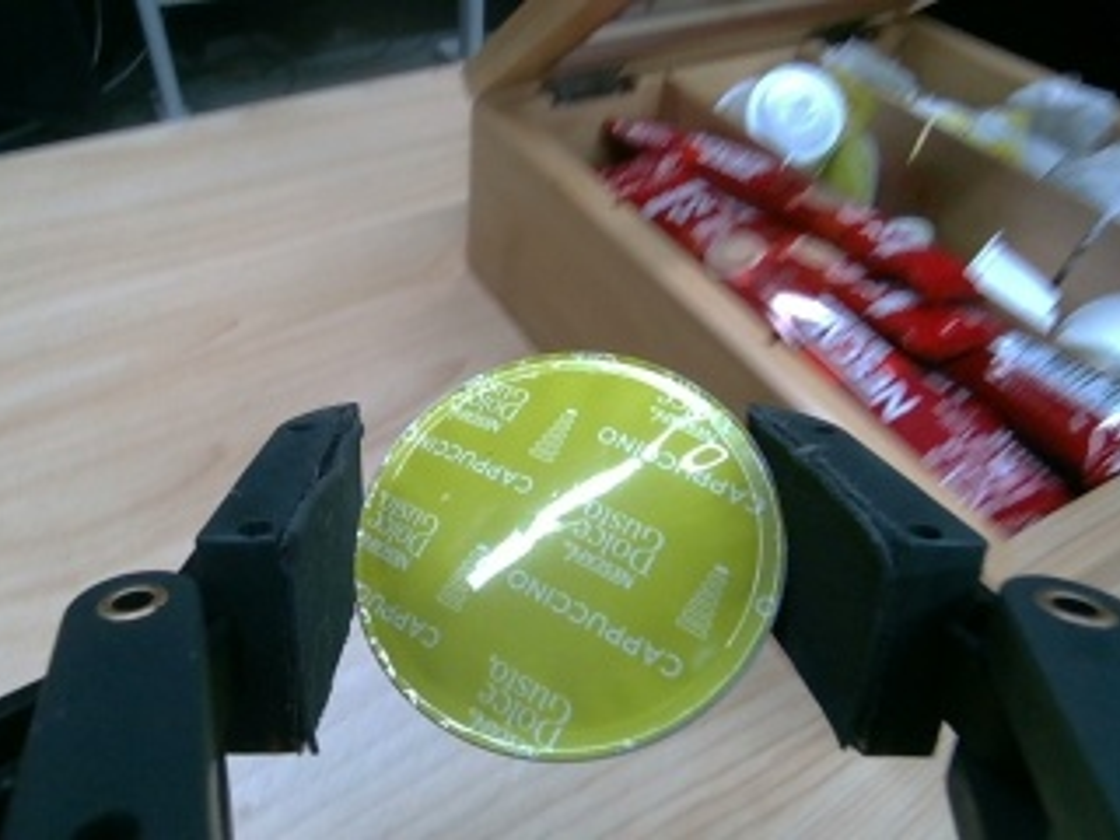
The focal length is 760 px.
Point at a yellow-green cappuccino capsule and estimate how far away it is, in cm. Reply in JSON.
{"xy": [572, 554], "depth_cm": 8.0}
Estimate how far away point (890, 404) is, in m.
0.18
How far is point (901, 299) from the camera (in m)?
0.20
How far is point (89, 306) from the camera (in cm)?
30.3
